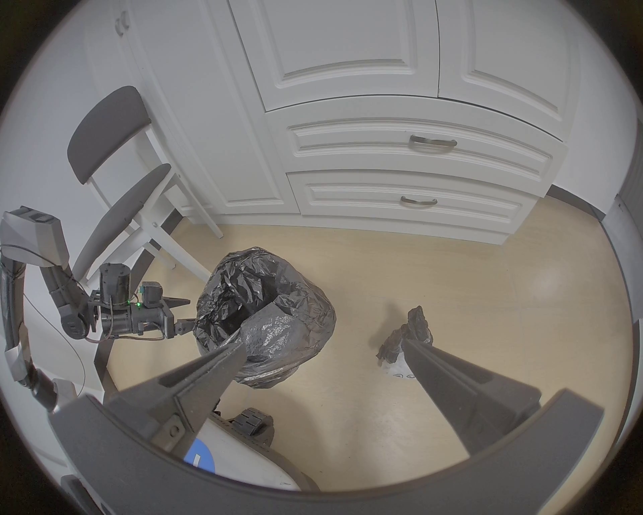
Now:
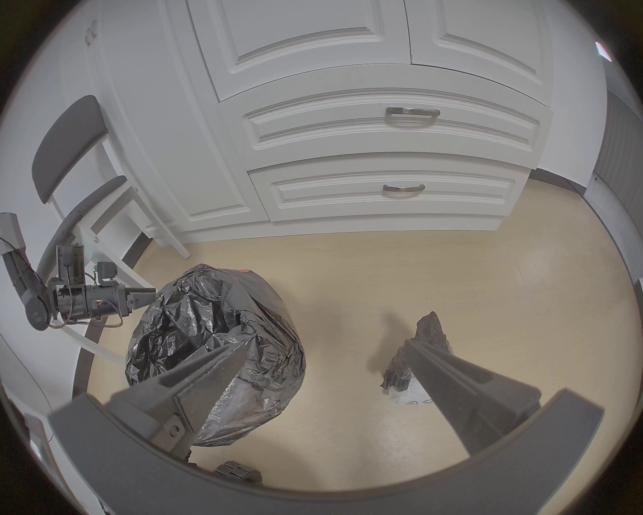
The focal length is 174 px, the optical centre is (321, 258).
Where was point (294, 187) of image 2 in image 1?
[325, 189]
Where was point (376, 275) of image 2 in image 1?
[385, 271]
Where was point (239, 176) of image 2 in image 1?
[278, 175]
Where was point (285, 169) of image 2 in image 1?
[319, 175]
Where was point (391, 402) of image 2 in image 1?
[382, 372]
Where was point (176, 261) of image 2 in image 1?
[210, 239]
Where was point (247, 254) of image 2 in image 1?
[277, 240]
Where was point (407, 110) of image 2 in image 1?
[429, 140]
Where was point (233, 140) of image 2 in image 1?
[276, 146]
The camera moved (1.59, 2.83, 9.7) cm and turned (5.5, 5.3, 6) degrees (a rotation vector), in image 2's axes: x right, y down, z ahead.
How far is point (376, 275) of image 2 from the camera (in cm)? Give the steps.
Match in image 1: (385, 271)
Lens distortion: small
Corrected for the turn = (385, 271) rotated by (-5.5, -5.3, -6) degrees = (370, 281)
Parallax in x = 370 - 376 = -6 px, too small to triangulate
Depth by eye ≈ 45.4 cm
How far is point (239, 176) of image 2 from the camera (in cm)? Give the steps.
Match in image 1: (278, 175)
Lens distortion: too large to triangulate
Depth by eye ≈ 42.2 cm
